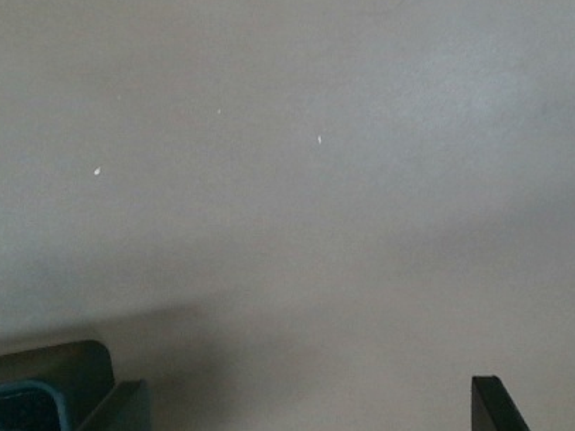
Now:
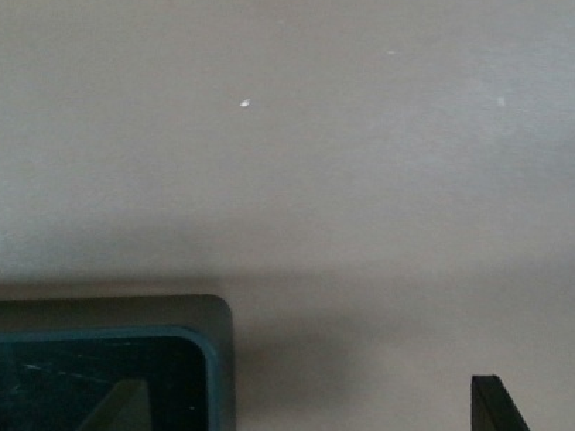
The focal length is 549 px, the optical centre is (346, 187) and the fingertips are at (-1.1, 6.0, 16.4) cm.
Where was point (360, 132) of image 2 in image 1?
[201, 182]
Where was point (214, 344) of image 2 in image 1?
[65, 389]
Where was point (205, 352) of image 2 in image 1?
[58, 402]
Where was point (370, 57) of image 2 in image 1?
[202, 117]
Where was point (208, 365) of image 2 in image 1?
[61, 415]
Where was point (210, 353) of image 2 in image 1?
[60, 397]
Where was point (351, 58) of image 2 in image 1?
[185, 121]
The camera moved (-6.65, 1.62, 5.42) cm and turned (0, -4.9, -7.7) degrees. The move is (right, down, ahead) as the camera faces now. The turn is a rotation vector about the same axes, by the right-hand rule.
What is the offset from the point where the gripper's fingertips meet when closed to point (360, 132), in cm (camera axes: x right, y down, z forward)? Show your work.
Same point in image 1: (201, 182)
Lens distortion: small
With the camera's turn undone = (201, 182) rotated by (0, 4.9, 7.7) degrees = (252, 166)
Shift in x = 252 - 360 = -108 px
Pixels from centre = 252 - 346 = -94 px
Depth = (focal length × move right - pixels from centre × move ahead) / shift = (549 × (-6.65) - (-94) × 5.42) / (-108) = (-3650.85 - (-509.48)) / (-108) = -3141.37 / (-108) = 29.1 cm
Right of the camera = (x - centre x) × depth / focal length = (360 - 346) × 29.1 / 549 = 0.7 cm
Down from the camera = (y - centre y) × depth / focal length = (132 - 187) × 29.1 / 549 = -2.9 cm
Offset = (right, down, depth) - fingertips = (0.7, -2.9, 29.1) - (-1.1, 6.0, 16.4) = (1.8, -8.9, 12.7) cm
Between the fingers? no
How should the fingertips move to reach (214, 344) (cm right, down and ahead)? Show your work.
Same point in image 1: (65, 389)
Lens distortion: small
With the camera's turn undone = (65, 389) rotated by (0, 4.9, 7.7) degrees = (99, 346)
Shift in x = 99 - 214 = -115 px
Pixels from centre = 99 - 346 = -247 px
Depth = (focal length × move right - pixels from centre × move ahead) / shift = (549 × (-6.65) - (-247) × 5.42) / (-115) = (-3650.85 - (-1338.74)) / (-115) = -2312.11 / (-115) = 20.1 cm
Right of the camera = (x - centre x) × depth / focal length = (214 - 346) × 20.1 / 549 = -4.8 cm
Down from the camera = (y - centre y) × depth / focal length = (344 - 187) × 20.1 / 549 = 5.7 cm
Offset = (right, down, depth) - fingertips = (-4.8, 5.7, 20.1) - (-1.1, 6.0, 16.4) = (-3.7, -0.3, 3.7) cm
Between the fingers? no
